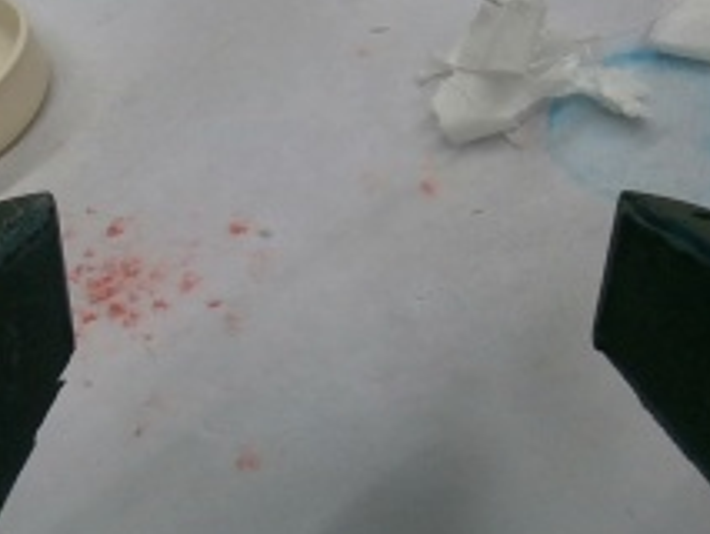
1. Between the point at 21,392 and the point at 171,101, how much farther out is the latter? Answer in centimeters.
11.6 centimetres, approximately.
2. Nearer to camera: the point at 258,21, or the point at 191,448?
The point at 191,448 is nearer.
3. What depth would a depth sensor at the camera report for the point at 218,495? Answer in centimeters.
I'd say 13.4 centimetres.
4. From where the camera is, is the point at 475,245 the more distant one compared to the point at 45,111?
No
